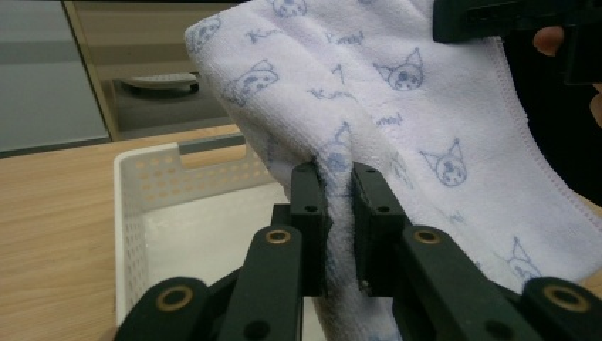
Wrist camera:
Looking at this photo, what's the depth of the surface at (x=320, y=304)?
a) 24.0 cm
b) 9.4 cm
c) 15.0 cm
b)

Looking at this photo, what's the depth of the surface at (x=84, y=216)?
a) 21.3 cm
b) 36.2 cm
b)

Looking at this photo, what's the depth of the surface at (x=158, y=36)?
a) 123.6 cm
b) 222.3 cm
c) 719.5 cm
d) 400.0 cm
a)

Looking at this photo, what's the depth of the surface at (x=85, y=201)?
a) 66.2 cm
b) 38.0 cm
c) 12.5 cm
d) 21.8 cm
b)

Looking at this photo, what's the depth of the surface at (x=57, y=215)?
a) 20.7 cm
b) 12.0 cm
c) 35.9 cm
c)

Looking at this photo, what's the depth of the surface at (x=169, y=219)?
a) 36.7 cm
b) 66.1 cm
a)

